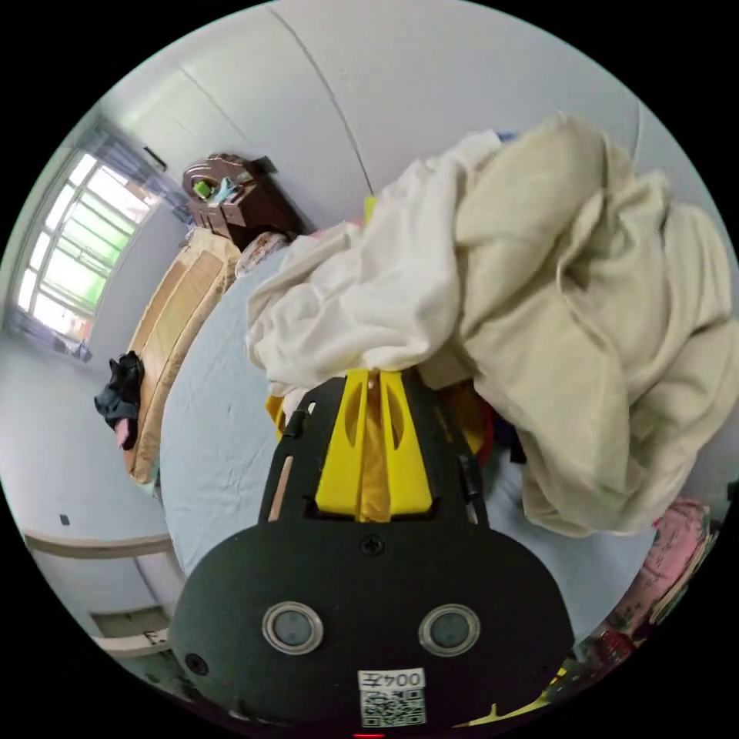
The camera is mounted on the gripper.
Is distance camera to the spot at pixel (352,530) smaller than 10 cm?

Yes.

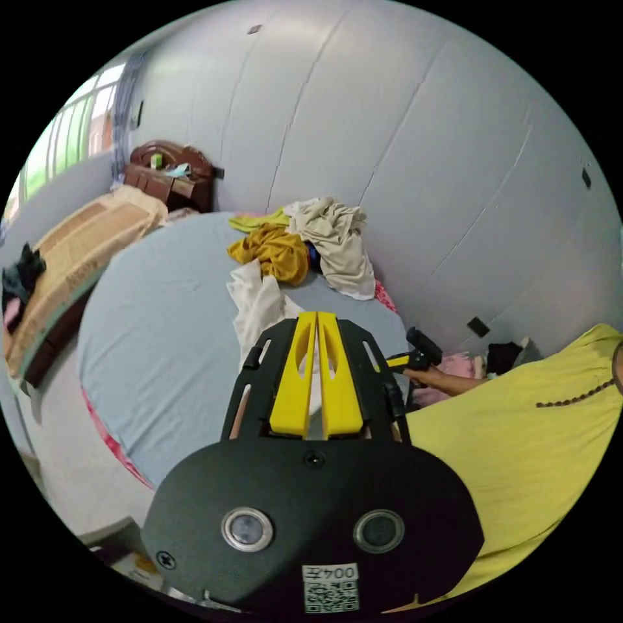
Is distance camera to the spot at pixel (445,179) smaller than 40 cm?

No.

